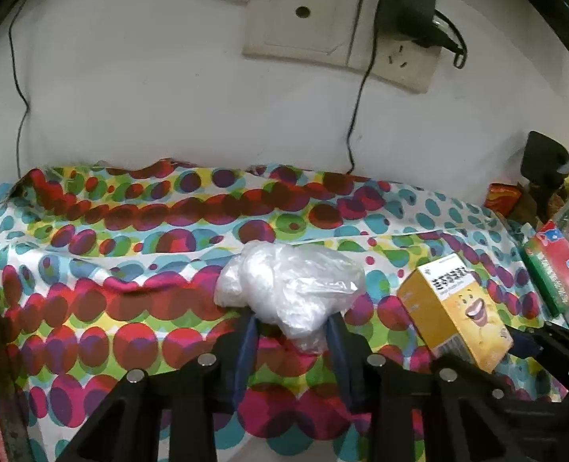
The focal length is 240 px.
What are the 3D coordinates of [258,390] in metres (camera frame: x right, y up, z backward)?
(-0.014, -0.079, -0.102)

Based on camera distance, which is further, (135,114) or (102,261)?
(135,114)

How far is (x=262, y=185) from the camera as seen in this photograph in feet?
0.687

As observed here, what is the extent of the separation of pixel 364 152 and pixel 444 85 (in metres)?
0.118

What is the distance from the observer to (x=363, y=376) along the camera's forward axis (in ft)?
0.228

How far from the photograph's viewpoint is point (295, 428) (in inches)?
3.49

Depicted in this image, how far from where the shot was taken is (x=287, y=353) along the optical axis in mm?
118

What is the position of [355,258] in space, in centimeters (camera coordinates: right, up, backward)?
(4.8, -1.8, -15.9)

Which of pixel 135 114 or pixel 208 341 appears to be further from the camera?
pixel 135 114

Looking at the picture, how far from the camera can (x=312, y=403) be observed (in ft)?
0.326

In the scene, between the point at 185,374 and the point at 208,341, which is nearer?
the point at 185,374

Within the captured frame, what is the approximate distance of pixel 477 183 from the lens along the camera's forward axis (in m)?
0.259

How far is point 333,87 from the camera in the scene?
18.1cm

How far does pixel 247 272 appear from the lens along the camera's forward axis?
109 millimetres

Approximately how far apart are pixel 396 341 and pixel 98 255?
21.5 centimetres

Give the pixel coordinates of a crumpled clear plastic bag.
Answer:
(291, 286)

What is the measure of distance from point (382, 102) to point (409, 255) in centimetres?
14.0

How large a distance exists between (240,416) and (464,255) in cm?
23.6
